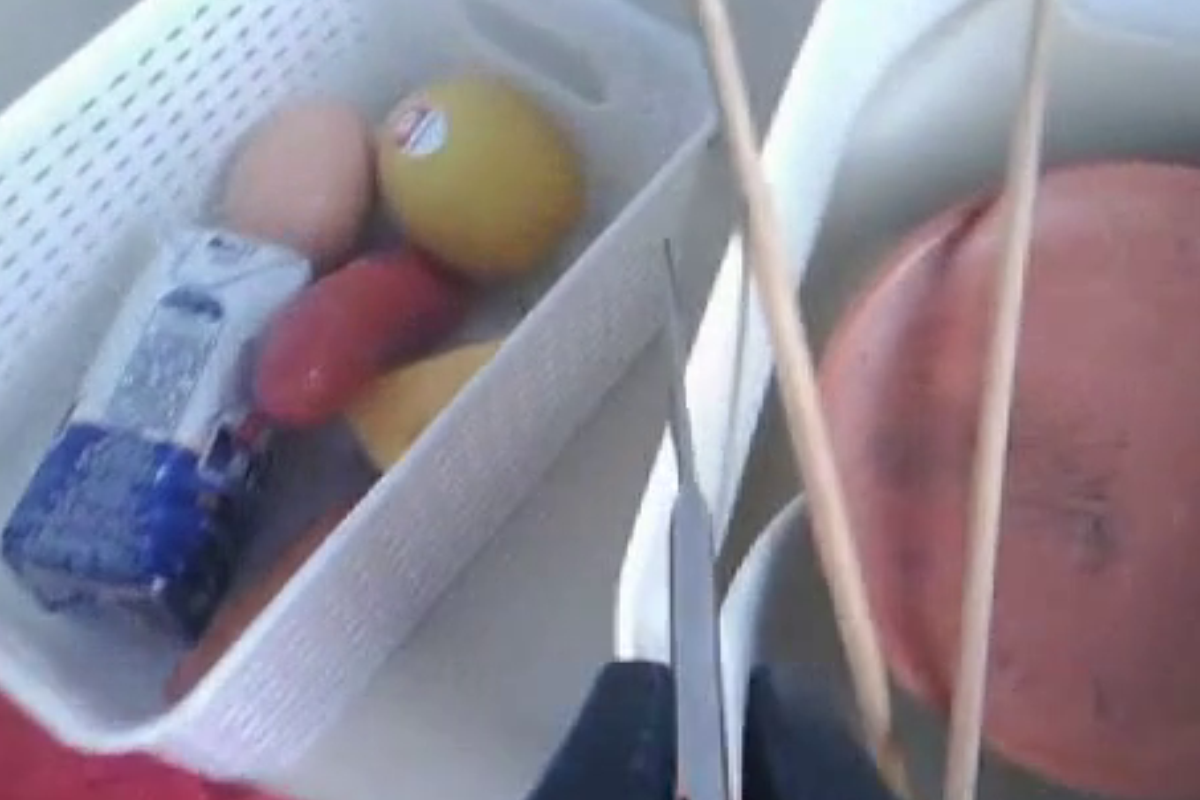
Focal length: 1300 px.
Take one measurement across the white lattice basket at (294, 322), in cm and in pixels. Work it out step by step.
Actual span ≈ 16.0 cm
Endpoints: (24, 97), (512, 504)
Span in the image = √((512 − 24)² + (504 − 97)²) = 635 px
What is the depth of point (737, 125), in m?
0.28
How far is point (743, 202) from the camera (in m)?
0.26
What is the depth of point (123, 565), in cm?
31.3
